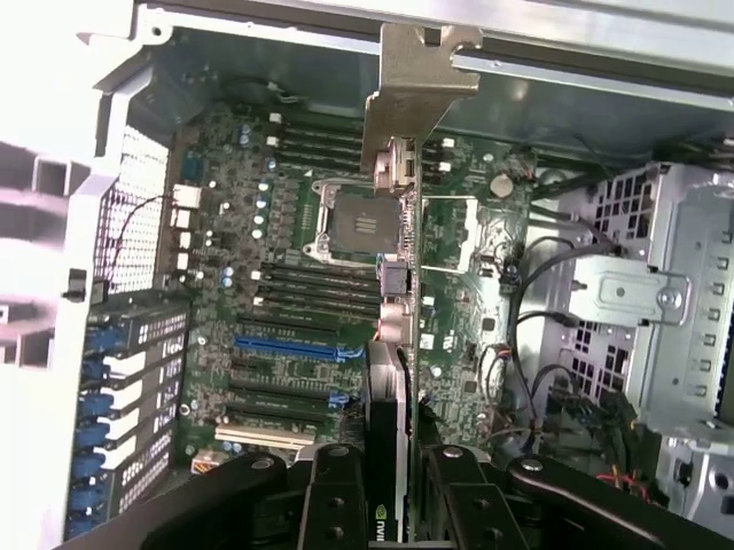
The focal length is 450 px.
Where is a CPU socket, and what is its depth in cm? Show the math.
Location: (356, 218)
Endpoints: (347, 266), (360, 182)
Apparent span = √((360 − 347)² + (266 − 182)²) = 85 px
Real span ≈ 7.5 cm
Distance from the camera = focal length × real span ÷ apparent span = 450 × 7.5 ÷ 85 = 39.7 cm
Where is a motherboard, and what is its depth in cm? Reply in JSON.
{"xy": [287, 229], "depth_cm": 39.4}
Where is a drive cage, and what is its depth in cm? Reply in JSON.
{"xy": [642, 298], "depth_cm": 32.3}
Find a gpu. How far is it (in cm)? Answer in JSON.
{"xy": [387, 401], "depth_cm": 12.7}
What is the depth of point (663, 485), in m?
0.314
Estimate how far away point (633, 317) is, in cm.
32.4
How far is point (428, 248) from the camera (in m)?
0.398
